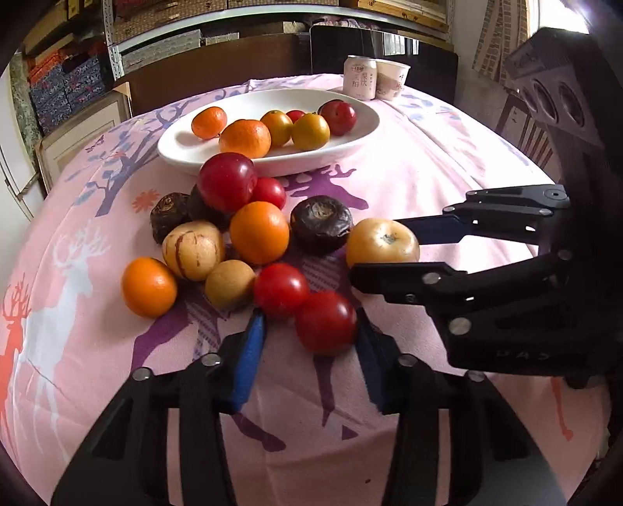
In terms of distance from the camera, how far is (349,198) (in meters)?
0.189

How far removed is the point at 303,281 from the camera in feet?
0.388

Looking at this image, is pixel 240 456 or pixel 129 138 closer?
pixel 240 456

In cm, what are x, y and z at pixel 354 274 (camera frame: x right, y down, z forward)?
(2.4, 0.9, 12.3)

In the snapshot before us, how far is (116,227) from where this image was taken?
0.564ft

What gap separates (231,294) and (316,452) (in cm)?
9.0

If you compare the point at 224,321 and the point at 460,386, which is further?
the point at 224,321

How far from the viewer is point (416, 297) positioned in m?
0.095

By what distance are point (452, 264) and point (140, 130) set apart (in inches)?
20.46

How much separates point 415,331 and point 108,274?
0.221m

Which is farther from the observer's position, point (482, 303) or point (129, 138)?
point (129, 138)

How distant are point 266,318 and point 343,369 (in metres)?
0.048

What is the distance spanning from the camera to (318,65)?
32.83 inches

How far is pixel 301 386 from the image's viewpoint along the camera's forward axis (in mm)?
105

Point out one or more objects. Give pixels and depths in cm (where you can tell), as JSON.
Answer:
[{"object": "red tomato", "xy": [326, 322], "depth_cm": 10.2}, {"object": "white plate", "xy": [353, 135]}, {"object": "dark red plum", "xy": [227, 182], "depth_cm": 12.7}]

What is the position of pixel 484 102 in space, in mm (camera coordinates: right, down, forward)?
(1091, -955, 945)

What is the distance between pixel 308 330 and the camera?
0.339ft

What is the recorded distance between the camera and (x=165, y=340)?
0.382ft
